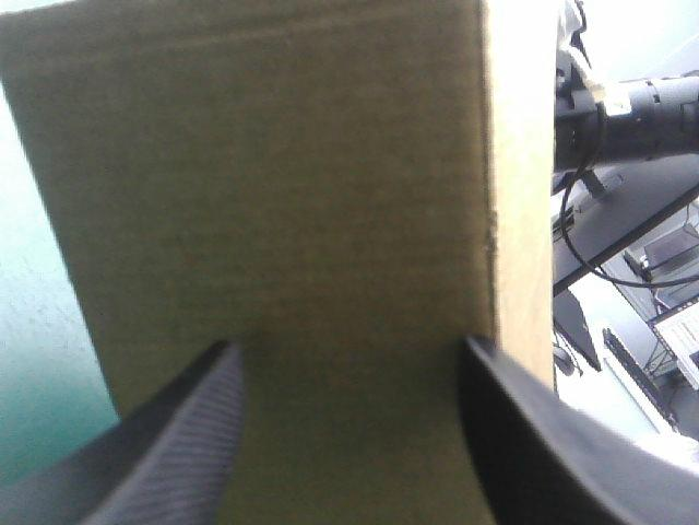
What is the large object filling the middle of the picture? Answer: It is a plain brown box.
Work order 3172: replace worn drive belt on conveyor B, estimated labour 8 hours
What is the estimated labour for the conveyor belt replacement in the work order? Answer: 8 hours
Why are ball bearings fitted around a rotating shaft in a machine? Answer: They reduce friction and support the shaft so that it turns smoothly.
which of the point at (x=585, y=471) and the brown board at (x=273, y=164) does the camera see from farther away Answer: The brown board at (x=273, y=164), I'd say.
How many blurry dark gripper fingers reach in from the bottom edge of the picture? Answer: Two fingers
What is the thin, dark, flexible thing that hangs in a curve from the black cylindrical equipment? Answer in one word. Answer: Cable
